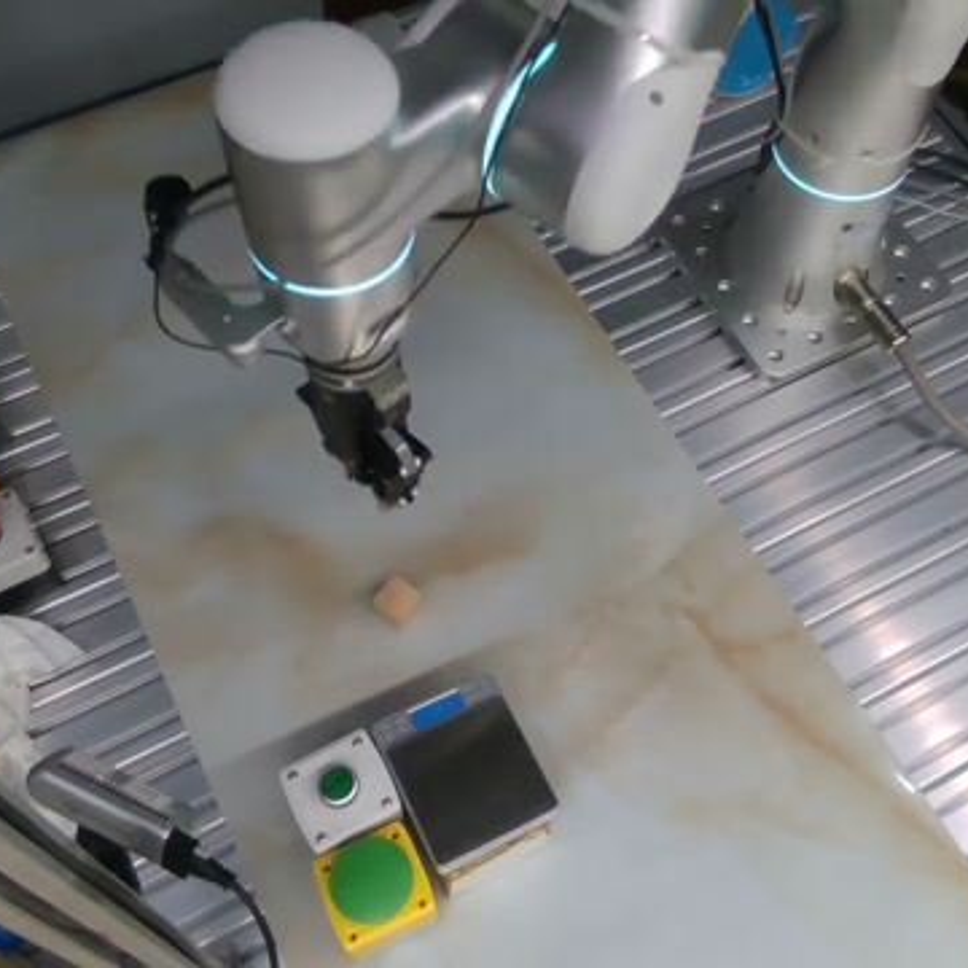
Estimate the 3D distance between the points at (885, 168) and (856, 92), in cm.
9.7
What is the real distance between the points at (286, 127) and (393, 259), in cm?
13.6
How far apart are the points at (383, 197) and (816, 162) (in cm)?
51.5
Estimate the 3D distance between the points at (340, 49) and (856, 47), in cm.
50.9
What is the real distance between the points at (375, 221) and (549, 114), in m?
0.11
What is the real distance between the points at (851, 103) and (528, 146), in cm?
42.7
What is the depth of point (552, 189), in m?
0.68
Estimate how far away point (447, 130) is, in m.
0.67
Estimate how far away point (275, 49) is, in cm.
59.7
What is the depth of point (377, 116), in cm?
62.7
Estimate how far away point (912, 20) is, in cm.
89.2
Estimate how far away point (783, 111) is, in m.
1.06
